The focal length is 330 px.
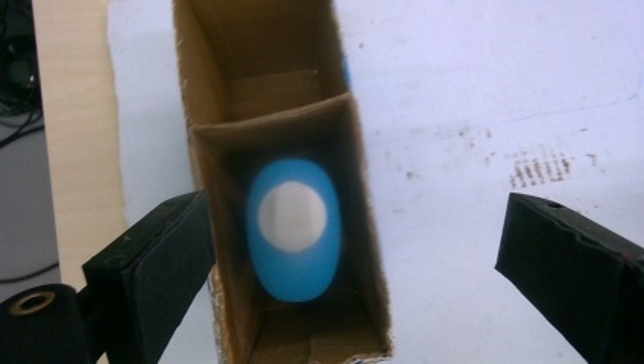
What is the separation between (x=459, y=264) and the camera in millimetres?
362

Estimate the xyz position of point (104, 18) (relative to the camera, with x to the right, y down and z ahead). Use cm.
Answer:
(-25.1, -18.8, 37.6)

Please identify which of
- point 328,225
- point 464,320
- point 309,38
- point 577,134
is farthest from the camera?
point 577,134

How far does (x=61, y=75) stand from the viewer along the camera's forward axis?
0.37 meters

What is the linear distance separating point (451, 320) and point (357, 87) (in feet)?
0.92

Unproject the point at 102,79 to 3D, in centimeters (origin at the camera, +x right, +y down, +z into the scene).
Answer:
(-24.8, -11.6, 36.9)

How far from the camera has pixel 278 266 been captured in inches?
8.64

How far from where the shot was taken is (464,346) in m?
0.35

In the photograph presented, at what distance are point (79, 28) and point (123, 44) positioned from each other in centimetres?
5.5

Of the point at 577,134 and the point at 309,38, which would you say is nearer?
the point at 309,38

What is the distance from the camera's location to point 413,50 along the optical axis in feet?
1.27

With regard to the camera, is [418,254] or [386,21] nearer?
[418,254]

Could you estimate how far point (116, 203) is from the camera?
356 millimetres

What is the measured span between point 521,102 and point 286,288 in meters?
0.35

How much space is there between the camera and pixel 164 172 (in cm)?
35.9

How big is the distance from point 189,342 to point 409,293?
0.24 meters

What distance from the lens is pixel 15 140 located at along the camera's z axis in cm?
98.8
